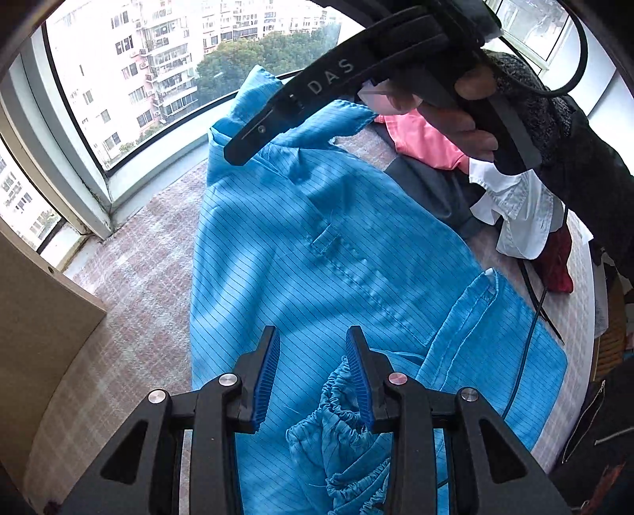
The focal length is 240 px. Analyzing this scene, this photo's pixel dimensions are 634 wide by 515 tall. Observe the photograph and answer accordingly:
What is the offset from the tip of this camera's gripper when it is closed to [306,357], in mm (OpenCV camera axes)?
(-4, 24, 22)

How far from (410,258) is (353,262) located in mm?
47

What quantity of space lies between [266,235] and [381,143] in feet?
0.674

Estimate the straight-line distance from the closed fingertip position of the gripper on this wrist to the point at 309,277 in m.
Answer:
0.053

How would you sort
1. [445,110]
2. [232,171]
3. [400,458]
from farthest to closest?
1. [232,171]
2. [445,110]
3. [400,458]

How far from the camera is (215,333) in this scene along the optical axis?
14.8 cm

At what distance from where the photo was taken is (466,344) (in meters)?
0.153

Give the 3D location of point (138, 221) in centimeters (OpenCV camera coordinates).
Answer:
(-17.2, -4.6, 19.4)

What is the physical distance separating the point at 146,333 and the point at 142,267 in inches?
2.31

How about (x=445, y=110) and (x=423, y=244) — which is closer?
(x=445, y=110)

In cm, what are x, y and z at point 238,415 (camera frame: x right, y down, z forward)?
(-2.3, 4.5, 6.2)

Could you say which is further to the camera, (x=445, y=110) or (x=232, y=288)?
(x=232, y=288)

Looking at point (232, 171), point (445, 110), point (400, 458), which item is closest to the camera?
point (400, 458)

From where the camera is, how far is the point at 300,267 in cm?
17.8

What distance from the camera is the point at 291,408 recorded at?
5.44 inches

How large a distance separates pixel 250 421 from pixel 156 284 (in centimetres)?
16.4

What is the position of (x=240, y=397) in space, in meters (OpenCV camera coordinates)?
(-0.024, 0.042, 0.069)

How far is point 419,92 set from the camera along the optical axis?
93mm

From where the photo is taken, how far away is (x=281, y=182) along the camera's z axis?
0.196 meters

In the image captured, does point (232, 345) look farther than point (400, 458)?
Yes

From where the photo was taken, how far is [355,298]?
17.3 cm

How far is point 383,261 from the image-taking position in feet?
0.605

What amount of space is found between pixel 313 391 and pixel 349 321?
0.180ft

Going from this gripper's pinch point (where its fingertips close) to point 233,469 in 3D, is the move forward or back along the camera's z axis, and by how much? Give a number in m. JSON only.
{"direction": "back", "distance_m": 0.087}

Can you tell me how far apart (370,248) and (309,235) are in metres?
0.049

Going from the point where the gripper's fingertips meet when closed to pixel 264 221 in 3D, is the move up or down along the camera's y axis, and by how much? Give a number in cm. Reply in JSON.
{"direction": "up", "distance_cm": 7.0}

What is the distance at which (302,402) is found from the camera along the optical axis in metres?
0.141
